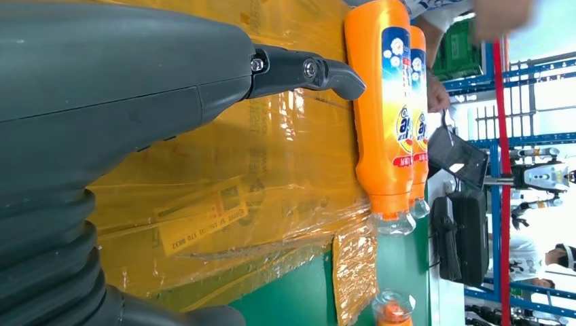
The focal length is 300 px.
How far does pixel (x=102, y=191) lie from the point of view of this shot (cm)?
Pixel (x=102, y=191) sits about 15.9cm away.
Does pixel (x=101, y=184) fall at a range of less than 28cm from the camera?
yes
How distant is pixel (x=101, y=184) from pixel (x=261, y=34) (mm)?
Estimated: 180mm.
